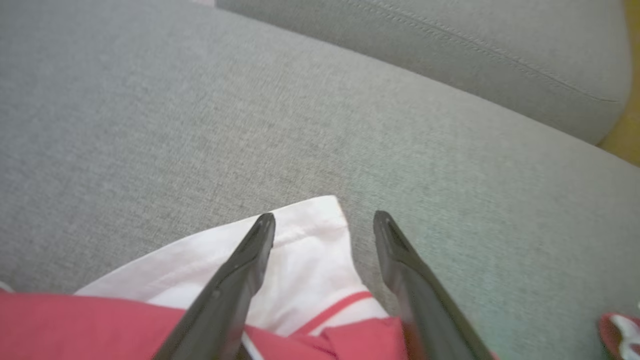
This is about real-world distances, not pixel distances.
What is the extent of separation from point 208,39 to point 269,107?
0.237 ft

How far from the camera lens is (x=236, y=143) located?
0.441ft

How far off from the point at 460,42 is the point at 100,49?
0.327 metres

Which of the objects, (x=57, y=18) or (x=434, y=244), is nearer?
(x=434, y=244)

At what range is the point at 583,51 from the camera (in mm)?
261

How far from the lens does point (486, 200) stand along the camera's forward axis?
15.0 cm

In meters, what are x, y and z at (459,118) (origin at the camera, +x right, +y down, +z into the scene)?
(0.097, -0.057, 0.171)

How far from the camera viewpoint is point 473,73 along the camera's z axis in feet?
0.929

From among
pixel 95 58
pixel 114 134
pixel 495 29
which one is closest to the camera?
pixel 114 134

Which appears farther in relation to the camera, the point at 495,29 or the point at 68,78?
the point at 495,29

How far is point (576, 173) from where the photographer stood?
174 mm

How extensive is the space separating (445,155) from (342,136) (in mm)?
67

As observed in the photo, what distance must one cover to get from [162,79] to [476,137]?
0.668 feet

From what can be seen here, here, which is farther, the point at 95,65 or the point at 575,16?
the point at 575,16

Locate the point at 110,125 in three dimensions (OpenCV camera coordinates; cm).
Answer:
(-11.1, -4.0, 12.7)

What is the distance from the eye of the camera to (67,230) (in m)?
0.109

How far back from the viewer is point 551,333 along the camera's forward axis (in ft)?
0.423

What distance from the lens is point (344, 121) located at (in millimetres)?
151

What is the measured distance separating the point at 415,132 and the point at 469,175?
43 millimetres

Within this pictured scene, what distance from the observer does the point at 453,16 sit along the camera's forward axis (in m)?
0.258

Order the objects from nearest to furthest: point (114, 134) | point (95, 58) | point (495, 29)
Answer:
point (114, 134)
point (95, 58)
point (495, 29)

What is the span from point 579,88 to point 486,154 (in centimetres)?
24.4

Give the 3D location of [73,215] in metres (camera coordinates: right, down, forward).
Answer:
(-0.113, 0.007, 0.109)
